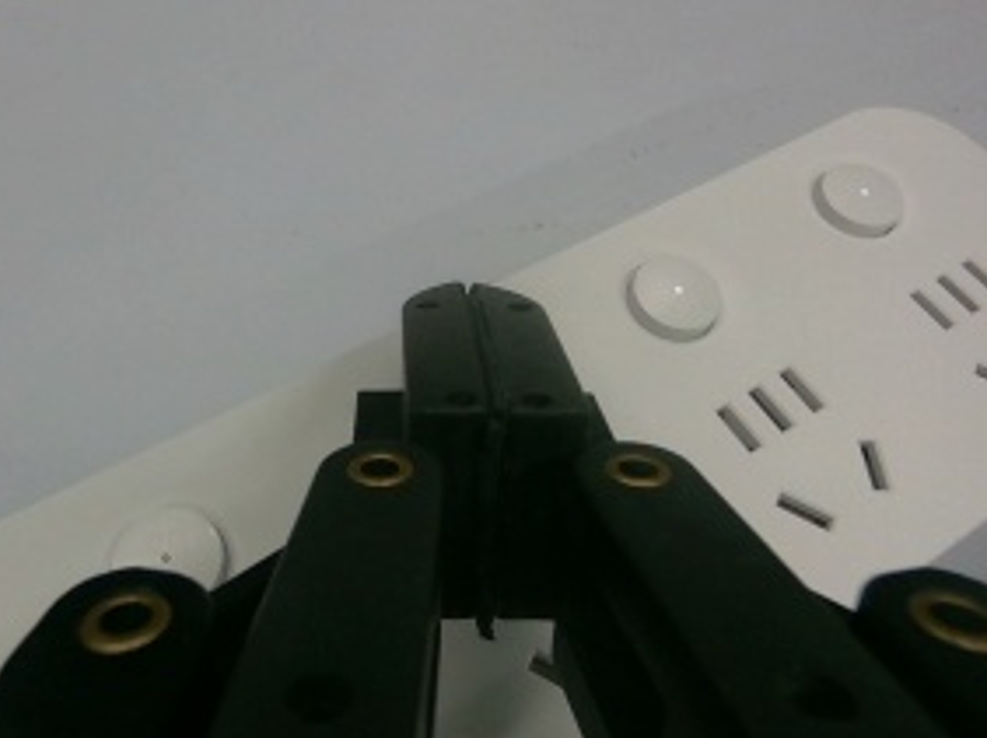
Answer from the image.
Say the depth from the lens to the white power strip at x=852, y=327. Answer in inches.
Approx. 4.8in

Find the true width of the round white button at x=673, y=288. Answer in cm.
Approx. 1.4cm

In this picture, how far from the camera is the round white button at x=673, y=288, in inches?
Approx. 4.8in

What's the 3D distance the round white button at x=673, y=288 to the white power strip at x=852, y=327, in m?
Approx. 0.029m

